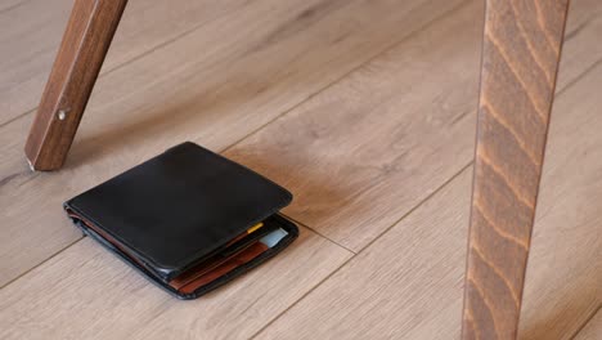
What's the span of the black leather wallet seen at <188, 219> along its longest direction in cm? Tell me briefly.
Estimated 13 centimeters.

